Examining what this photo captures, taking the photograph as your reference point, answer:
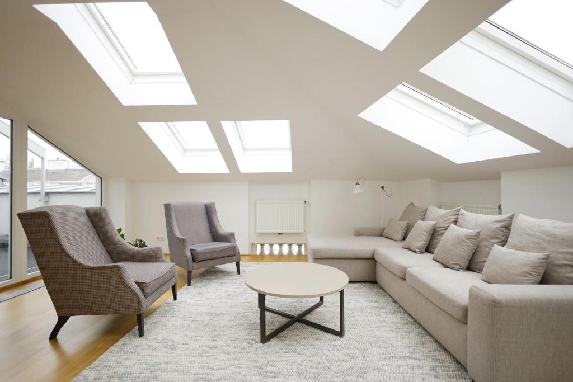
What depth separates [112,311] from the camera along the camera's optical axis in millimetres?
2314

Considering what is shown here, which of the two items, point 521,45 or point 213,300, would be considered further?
point 213,300

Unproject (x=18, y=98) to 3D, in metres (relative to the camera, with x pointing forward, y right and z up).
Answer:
(3.54, -3.15, 1.08)

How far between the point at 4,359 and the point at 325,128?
375 cm

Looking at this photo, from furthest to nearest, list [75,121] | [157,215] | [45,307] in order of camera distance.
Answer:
[157,215], [75,121], [45,307]

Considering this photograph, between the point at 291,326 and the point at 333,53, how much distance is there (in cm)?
227

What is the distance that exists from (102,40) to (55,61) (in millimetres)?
489

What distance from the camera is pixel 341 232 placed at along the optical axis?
5.55m

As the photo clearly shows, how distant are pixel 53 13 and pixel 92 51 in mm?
468

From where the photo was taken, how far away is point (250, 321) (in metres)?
2.60

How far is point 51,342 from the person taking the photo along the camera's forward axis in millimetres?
2289

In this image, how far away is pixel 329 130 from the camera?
4105 millimetres

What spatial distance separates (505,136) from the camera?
10.0ft

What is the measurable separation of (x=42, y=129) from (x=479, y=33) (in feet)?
16.8

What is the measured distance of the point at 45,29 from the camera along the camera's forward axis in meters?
2.66

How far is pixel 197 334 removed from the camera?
2.38 m

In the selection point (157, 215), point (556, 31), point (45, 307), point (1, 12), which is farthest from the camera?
point (157, 215)

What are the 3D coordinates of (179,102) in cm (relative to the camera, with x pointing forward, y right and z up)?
(350, -124, 103)

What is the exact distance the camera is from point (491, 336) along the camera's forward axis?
1617 mm

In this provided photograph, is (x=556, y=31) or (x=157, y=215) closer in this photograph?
(x=556, y=31)

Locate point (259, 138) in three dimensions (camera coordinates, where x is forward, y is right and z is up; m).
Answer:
(5.09, -0.46, 0.88)

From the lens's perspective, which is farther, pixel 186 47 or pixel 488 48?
pixel 186 47

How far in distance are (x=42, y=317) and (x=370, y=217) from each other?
15.7 feet
